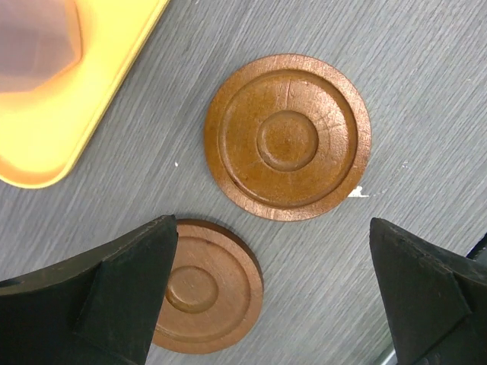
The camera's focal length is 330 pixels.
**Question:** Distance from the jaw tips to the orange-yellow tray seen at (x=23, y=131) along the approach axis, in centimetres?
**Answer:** 8.9

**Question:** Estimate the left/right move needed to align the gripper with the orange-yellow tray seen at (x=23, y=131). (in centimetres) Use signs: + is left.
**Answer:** 17.2

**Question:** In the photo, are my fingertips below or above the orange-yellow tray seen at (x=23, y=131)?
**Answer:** below

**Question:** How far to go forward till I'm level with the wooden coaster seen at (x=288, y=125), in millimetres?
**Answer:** 89

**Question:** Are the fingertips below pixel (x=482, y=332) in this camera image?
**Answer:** no

